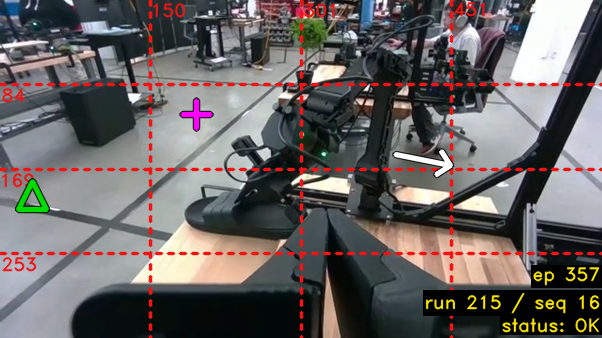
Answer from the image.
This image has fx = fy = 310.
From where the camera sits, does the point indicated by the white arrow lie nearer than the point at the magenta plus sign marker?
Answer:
Yes.
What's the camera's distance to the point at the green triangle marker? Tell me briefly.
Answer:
The point at the green triangle marker sits about 7.9 feet away.
